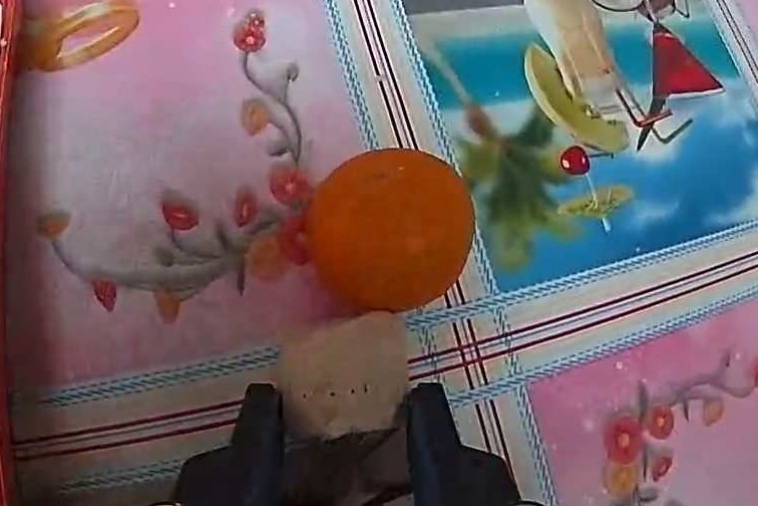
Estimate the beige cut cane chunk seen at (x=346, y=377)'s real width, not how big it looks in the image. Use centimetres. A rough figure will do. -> The real width of the beige cut cane chunk seen at (x=346, y=377) is roughly 3 centimetres.
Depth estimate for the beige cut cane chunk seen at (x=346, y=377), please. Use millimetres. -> The camera is separated from the beige cut cane chunk seen at (x=346, y=377) by 117 millimetres.
